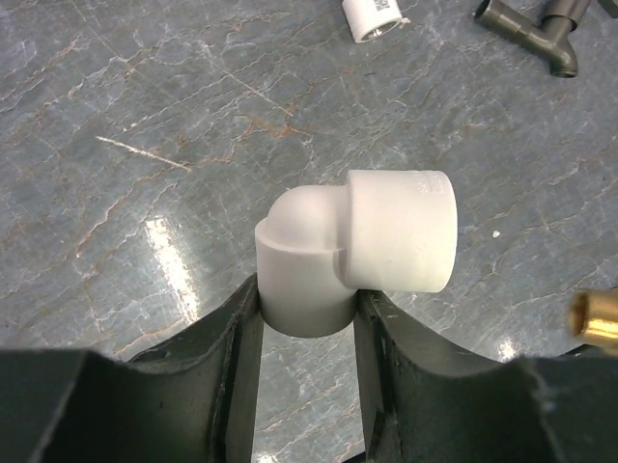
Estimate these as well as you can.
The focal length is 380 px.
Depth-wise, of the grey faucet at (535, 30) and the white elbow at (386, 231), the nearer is the white elbow.
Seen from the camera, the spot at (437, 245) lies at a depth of 10.9 centimetres.
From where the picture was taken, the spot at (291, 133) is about 29.7 centimetres away.
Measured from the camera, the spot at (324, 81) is 29.7 centimetres away.
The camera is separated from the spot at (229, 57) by 27.9 centimetres.
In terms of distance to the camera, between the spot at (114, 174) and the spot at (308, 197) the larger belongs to the spot at (114, 174).
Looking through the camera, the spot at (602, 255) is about 38.1 centimetres away.
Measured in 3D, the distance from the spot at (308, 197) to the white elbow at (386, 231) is 2.7 centimetres.
